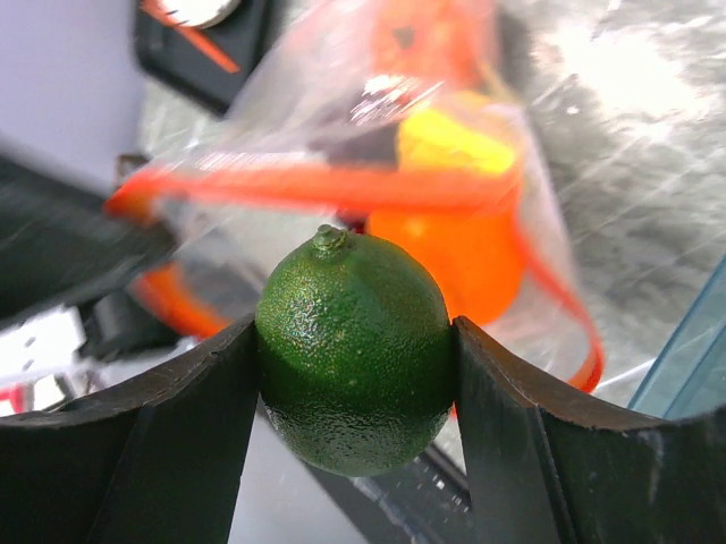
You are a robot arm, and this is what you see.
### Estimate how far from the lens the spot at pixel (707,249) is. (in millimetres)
The spot at pixel (707,249) sits about 224 mm away.

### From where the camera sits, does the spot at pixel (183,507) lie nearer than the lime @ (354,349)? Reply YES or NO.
YES

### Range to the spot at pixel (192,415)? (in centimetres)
The spot at pixel (192,415) sits about 8.9 cm away.

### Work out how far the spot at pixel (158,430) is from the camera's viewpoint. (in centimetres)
I'd estimate 7.5 cm.

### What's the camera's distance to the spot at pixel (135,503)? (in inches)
Roughly 2.7 in from the viewpoint.

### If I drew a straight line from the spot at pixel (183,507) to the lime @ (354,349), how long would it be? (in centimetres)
Somewhere around 5.0 cm.

